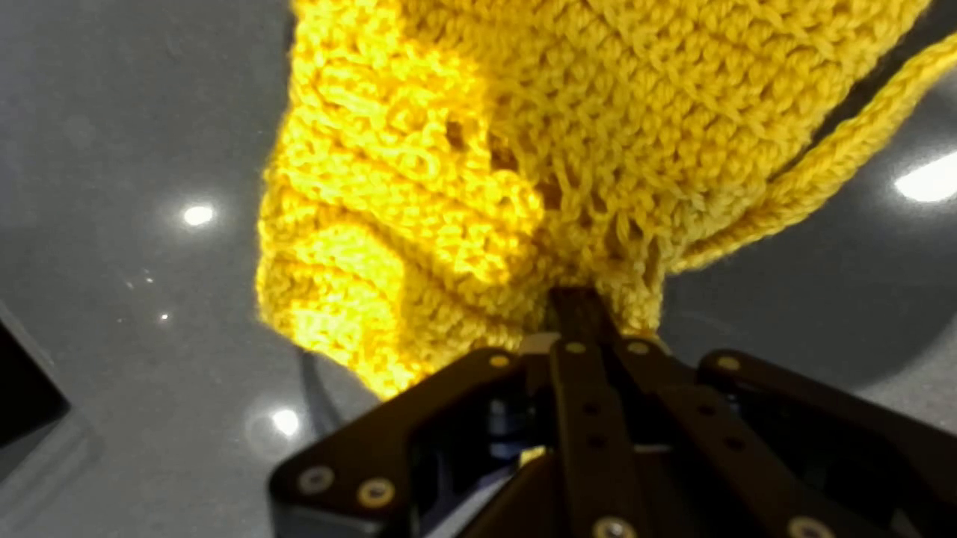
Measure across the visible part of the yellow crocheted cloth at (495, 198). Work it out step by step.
True size ~ 17.0 cm
Endpoints: (264, 198), (825, 198)
Size in pixels = 825 - 264 = 561 px
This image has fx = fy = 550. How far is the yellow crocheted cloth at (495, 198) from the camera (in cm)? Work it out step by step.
Distance from the camera = focal length * true size / size in pixels = 550 * 17.0 / 561 = 16.7 cm
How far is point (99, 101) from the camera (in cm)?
22.0
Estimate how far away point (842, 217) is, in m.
0.17
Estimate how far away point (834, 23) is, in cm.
13.8
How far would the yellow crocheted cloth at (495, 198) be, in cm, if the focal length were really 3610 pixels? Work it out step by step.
Distance from the camera = focal length * true size / size in pixels = 3610 * 17.0 / 561 = 109.4 cm
